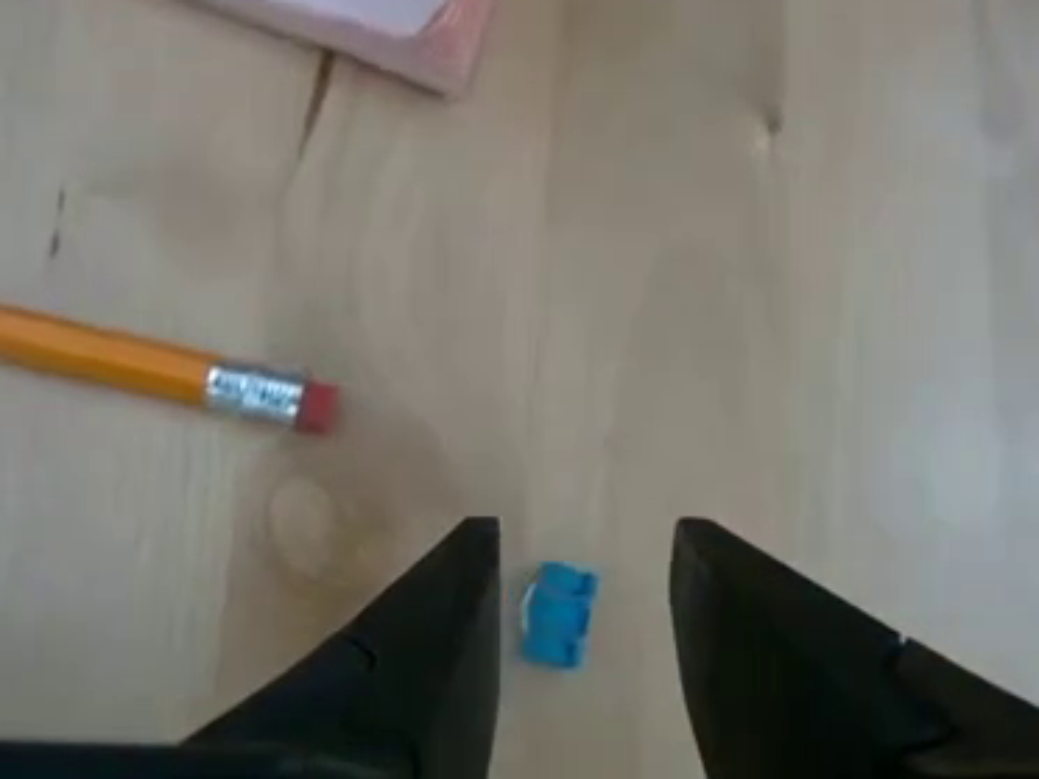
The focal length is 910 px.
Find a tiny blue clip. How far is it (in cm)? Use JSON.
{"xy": [565, 587], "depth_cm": 14.7}
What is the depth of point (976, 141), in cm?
19.4
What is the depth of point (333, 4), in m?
0.15
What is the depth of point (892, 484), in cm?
17.0
